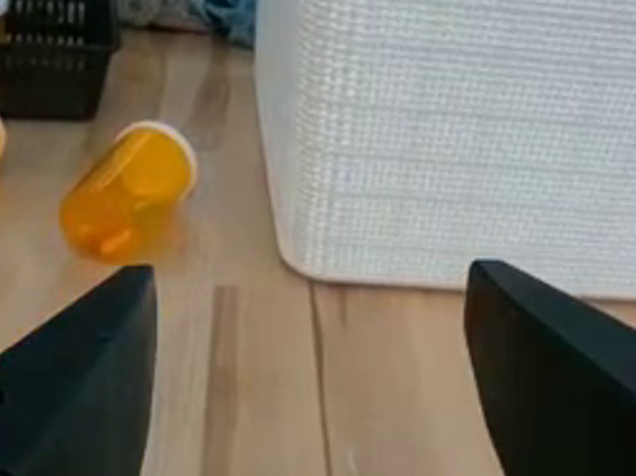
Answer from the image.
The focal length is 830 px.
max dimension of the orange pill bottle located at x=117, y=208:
7.5 centimeters
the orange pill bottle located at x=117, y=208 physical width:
4.6 centimeters
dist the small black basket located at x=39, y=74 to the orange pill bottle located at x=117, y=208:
14.1 centimeters
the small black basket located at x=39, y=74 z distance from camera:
48.0 centimeters
